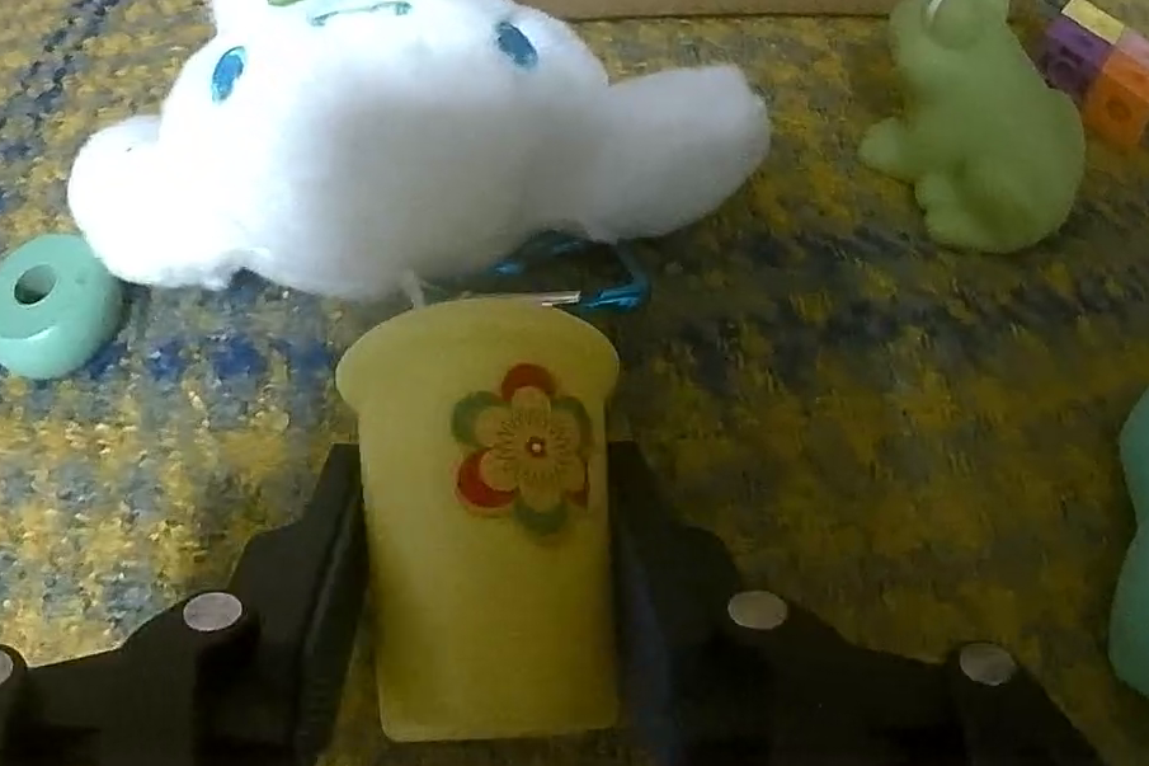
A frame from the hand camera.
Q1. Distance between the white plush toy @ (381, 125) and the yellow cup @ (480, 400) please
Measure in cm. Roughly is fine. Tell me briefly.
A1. 5 centimeters

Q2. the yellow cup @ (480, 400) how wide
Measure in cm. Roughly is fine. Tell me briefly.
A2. Something like 3 centimeters.

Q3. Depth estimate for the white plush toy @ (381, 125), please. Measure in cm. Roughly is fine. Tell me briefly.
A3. I'd estimate 12 centimeters.

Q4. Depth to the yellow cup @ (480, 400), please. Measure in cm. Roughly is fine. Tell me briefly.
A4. Its depth is about 10 centimeters.

